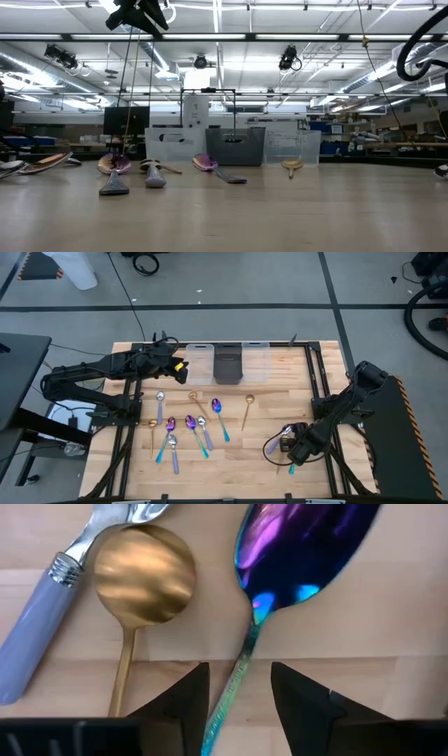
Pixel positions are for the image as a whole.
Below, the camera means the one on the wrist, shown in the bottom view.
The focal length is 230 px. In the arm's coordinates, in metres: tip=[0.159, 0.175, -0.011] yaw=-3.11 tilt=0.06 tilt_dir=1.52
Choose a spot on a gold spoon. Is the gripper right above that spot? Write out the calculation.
Gold spoon: at (143, 574)
Going straight down, the gripper lands at: (243, 662)
Offset right in the picture ≈ -0.042 m
Offset up in the picture ≈ 0.045 m
Picture right, in the arm's axes = (cos(yaw), sin(yaw)) = (cos(-3.11), sin(-3.11)) = (-1.000, -0.032)
Picture up, in the arm's axes = (-sin(yaw), cos(yaw)) = (0.032, -1.000)
Move = offset right · picture right + offset up · picture up = -0.042 · (-1.000, -0.032) + 0.045 · (0.032, -1.000) = (0.043, -0.044) m
Goal = tip + move = (0.159, 0.175) + (0.043, -0.044) = (0.202, 0.131) m
Distance to move = √(0.043² + (-0.044)²) = 0.062 m
Lined up (within 0.02 m)? 0.062 ≥ 0.02, so no
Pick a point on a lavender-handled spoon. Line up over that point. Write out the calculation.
Lavender-handled spoon: at (35, 637)
Going straight down, the gripper lands at: (243, 662)
Offset right in the picture ≈ -0.098 m
Offset up in the picture ≈ 0.015 m
Picture right, in the arm's axes = (cos(yaw), sin(yaw)) = (cos(-3.11), sin(-3.11)) = (-1.000, -0.032)
Picture up, in the arm's axes = (-sin(yaw), cos(yaw)) = (0.032, -1.000)
Move = offset right · picture right + offset up · picture up = -0.098 · (-1.000, -0.032) + 0.015 · (0.032, -1.000) = (0.098, -0.012) m
Goal = tip + move = (0.159, 0.175) + (0.098, -0.012) = (0.257, 0.163) m
Distance to move = √(0.098² + (-0.012)²) = 0.099 m
Lined up before moving (within 0.02 m)? 0.099 ≥ 0.02, so no
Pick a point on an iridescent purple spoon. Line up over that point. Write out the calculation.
Iridescent purple spoon: at (301, 552)
Going straight down, the gripper lands at: (243, 662)
Offset right in the picture ≈ 0.021 m
Offset up in the picture ≈ 0.053 m
Picture right, in the arm's axes = (cos(yaw), sin(yaw)) = (cos(-3.11), sin(-3.11)) = (-1.000, -0.032)
Picture up, in the arm's axes = (-sin(yaw), cos(yaw)) = (0.032, -1.000)
Move = offset right · picture right + offset up · picture up = 0.021 · (-1.000, -0.032) + 0.053 · (0.032, -1.000) = (-0.019, -0.054) m
Goal = tip + move = (0.159, 0.175) + (-0.019, -0.054) = (0.140, 0.121) m
Distance to move = √((-0.019)² + (-0.054)²) = 0.057 m
Lined up before moving (within 0.02 m)? 0.057 ≥ 0.02, so no
